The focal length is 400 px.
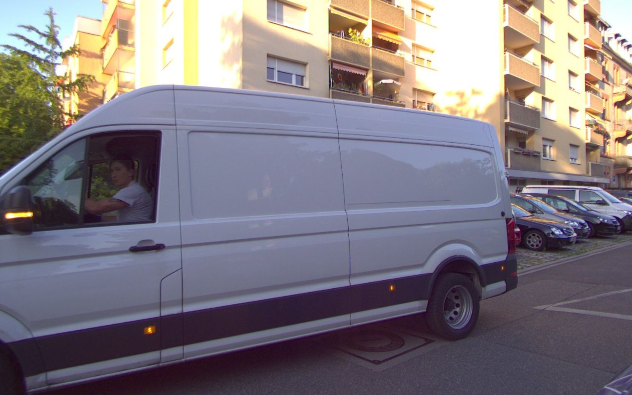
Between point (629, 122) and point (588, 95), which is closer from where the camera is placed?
point (588, 95)

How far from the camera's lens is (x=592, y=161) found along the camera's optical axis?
109ft

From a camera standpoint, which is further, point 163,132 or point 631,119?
point 631,119

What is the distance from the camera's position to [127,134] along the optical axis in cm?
313

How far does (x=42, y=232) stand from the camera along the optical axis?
2.63 meters

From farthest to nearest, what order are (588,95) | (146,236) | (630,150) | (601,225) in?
(630,150), (588,95), (601,225), (146,236)

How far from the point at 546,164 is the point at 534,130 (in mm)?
2586

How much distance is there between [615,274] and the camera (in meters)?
8.08

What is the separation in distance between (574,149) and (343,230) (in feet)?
112

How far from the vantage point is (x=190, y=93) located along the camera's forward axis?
3.30 metres

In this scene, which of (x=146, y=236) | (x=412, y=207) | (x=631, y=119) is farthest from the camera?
(x=631, y=119)

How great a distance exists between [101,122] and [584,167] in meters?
37.3

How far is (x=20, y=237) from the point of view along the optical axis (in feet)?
8.34

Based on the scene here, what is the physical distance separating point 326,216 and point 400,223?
2.88 feet

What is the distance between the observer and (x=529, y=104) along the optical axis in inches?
985

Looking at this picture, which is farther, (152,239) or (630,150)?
(630,150)

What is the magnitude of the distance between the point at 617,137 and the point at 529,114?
67.6 ft

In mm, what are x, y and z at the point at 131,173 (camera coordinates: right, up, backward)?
(-1559, 194, -3276)

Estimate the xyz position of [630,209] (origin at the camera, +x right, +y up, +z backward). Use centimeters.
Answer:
(1305, -48, -1714)

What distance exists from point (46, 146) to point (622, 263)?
11.4m

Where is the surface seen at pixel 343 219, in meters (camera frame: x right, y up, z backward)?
(0.26, -0.20, -3.84)

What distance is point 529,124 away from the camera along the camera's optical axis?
25659 millimetres

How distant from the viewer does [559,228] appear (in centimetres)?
1222
